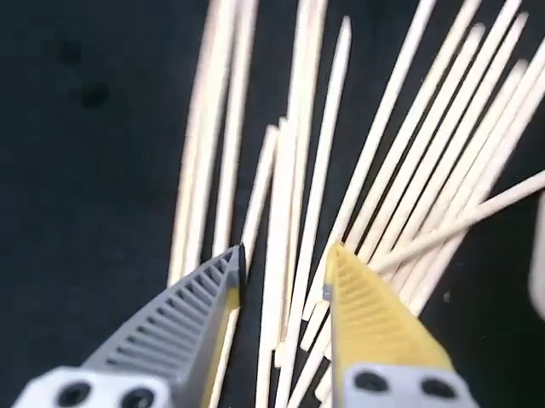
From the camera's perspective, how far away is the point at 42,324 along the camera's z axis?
20.3 cm

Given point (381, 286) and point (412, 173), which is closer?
point (381, 286)

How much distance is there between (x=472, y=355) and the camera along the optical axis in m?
0.170

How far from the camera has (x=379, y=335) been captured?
0.092 m

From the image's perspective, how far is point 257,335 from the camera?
185 millimetres

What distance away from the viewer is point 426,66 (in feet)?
0.614

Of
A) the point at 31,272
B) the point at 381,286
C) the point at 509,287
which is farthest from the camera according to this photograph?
the point at 31,272

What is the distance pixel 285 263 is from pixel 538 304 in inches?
4.38

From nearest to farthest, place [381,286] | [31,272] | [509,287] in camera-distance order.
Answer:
[381,286]
[509,287]
[31,272]

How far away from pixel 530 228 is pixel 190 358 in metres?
0.161

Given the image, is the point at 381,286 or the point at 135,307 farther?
the point at 135,307

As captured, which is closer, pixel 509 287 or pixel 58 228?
pixel 509 287

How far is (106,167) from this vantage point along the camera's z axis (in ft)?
0.679

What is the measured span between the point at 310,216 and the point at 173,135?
0.273 feet

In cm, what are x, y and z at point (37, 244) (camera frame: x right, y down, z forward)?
(-12.1, 2.4, 20.8)

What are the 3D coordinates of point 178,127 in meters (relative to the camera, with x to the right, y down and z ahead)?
(-0.045, -0.038, 0.203)

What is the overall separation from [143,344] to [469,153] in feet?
0.528

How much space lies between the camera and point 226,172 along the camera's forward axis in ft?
0.641

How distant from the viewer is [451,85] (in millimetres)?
184

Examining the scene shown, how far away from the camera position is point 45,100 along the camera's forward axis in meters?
0.218

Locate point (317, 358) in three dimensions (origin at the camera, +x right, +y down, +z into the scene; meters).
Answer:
(0.025, 0.073, 0.179)

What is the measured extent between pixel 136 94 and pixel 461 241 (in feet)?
0.585

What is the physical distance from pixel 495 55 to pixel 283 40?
101mm
